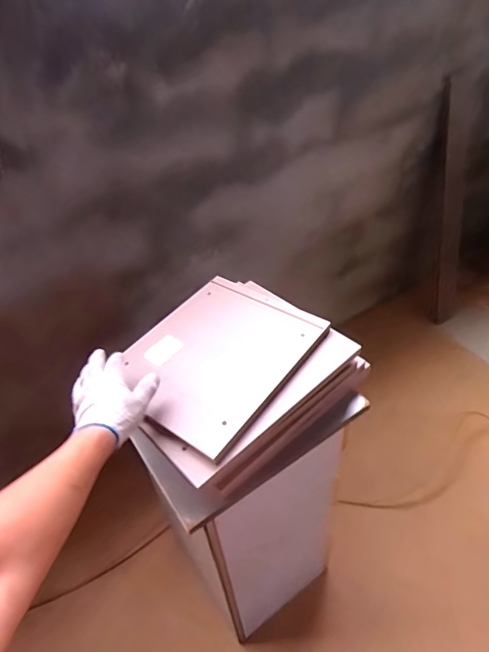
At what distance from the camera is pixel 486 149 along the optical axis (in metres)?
1.978

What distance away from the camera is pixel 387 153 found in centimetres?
165.0

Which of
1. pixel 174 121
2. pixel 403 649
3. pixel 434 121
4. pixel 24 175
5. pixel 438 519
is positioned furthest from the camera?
pixel 434 121

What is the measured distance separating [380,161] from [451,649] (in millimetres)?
1556

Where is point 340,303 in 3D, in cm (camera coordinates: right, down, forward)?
(41.1, -9.7, 192.9)

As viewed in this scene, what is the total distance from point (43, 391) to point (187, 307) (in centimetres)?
70.7

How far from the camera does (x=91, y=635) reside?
1325mm

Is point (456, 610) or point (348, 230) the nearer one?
point (456, 610)

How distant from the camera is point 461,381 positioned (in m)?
1.818

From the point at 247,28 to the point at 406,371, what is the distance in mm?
1319

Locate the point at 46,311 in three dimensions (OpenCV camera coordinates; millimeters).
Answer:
(-550, -41, 1250)

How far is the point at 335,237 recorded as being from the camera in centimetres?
172.9

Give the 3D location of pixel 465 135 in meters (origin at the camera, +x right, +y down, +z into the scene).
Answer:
(0.909, -0.783, 1.851)

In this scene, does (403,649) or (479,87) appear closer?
(403,649)

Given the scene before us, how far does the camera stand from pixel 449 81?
159.4 centimetres

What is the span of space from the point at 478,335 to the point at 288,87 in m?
1.487

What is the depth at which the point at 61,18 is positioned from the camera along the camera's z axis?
902 millimetres

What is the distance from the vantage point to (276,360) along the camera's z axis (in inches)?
29.48

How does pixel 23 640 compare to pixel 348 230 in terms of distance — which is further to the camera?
pixel 348 230

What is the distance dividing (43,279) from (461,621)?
1518mm

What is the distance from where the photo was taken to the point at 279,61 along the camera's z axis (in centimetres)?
119.6

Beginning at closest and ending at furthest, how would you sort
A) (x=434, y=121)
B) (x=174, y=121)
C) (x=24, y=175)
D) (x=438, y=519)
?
(x=24, y=175), (x=174, y=121), (x=438, y=519), (x=434, y=121)

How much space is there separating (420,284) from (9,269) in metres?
1.711
